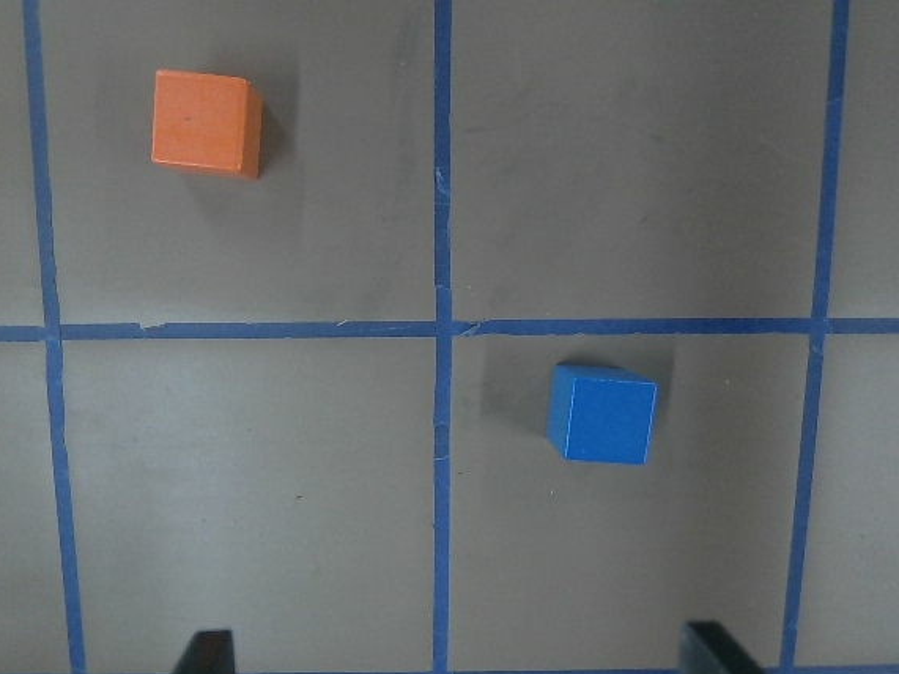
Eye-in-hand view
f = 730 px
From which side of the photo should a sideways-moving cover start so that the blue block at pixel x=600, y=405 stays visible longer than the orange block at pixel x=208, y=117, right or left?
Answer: Left.
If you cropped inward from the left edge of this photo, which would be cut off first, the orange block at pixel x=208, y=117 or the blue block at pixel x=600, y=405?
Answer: The orange block.
